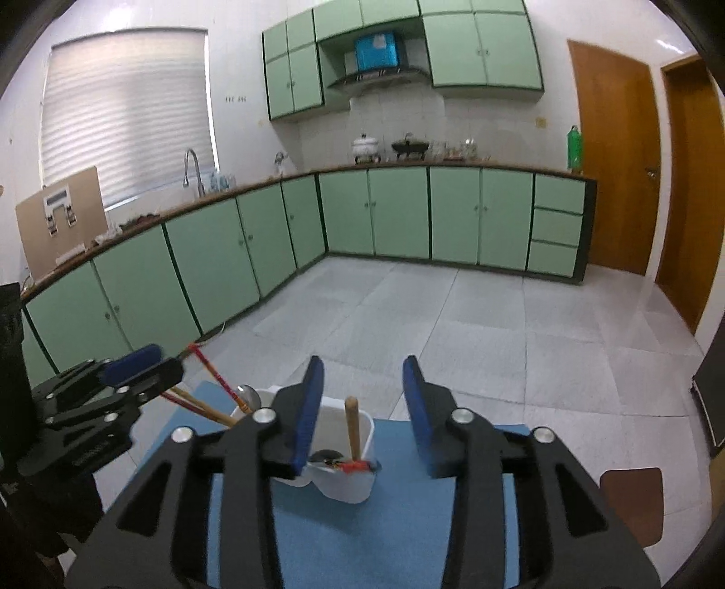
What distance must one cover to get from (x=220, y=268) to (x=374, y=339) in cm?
96.5

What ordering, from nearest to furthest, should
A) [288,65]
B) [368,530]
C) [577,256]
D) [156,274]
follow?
[368,530] → [156,274] → [577,256] → [288,65]

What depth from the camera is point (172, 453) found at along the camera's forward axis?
6.3cm

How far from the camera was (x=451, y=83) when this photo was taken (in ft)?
4.621

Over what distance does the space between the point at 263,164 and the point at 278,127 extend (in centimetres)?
46.4

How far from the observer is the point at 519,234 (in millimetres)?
1650

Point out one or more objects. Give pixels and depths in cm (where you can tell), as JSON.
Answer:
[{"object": "brown stool seat", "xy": [635, 503]}, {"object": "grey tiled floor", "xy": [476, 317], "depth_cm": 143.1}, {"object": "wooden chopstick", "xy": [352, 428]}]

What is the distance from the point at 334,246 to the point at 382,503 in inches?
89.64

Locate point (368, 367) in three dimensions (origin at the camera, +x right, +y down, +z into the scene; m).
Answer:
(0.026, 0.313, 1.204)

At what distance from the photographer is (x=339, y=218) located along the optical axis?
2.253 metres

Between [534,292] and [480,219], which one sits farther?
[480,219]

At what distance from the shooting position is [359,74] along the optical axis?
1.618 meters

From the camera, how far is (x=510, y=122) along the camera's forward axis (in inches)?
65.96

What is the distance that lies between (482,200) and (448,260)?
535mm

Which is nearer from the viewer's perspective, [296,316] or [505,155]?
[296,316]

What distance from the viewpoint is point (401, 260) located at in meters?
2.232

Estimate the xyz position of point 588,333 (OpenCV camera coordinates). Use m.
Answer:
(1.237, 0.204, 1.140)

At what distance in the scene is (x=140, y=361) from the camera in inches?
5.97
